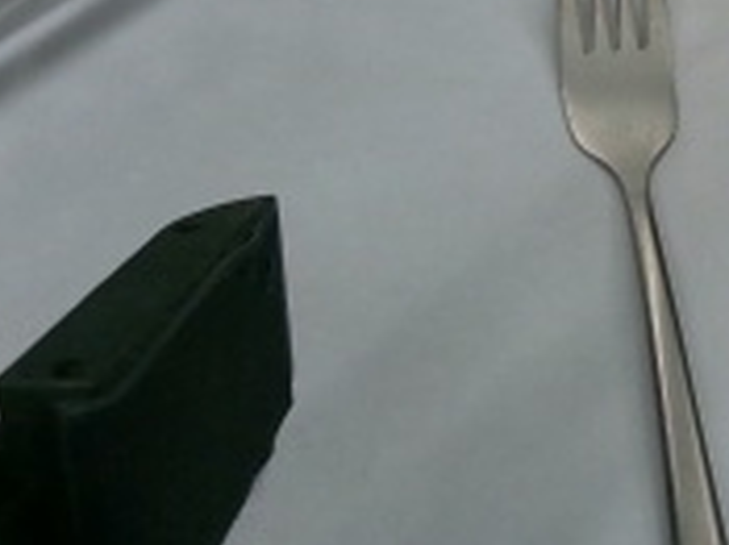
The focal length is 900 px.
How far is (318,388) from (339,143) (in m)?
0.048

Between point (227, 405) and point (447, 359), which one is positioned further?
point (447, 359)

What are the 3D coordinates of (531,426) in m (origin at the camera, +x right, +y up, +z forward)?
(0.030, -0.028, 0.164)

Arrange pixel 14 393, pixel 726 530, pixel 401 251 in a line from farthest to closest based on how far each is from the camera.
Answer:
pixel 401 251, pixel 726 530, pixel 14 393

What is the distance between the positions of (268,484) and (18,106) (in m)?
0.090

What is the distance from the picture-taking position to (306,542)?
164mm

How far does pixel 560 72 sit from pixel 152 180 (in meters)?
0.084

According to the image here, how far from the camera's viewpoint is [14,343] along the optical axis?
0.179m

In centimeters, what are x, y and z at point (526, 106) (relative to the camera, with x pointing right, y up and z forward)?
(3.3, 3.4, 18.0)

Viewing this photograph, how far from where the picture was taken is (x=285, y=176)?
0.182 meters

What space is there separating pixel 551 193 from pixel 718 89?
0.043 m

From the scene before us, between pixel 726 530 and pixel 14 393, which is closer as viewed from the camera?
pixel 14 393

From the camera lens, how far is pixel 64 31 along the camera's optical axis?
0.196 metres

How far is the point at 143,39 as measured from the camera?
193 millimetres

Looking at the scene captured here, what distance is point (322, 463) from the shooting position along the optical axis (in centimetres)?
16.7

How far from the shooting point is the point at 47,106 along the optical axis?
0.628 feet

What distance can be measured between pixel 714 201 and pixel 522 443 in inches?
2.37

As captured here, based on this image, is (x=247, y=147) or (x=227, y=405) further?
(x=247, y=147)

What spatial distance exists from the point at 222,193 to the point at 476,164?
0.049 meters

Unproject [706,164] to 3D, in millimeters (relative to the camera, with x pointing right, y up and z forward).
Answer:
(68, 21, 172)

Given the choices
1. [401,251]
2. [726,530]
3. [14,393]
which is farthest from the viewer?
[401,251]

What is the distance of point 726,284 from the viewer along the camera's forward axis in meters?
0.165

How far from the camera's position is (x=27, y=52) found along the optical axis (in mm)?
195
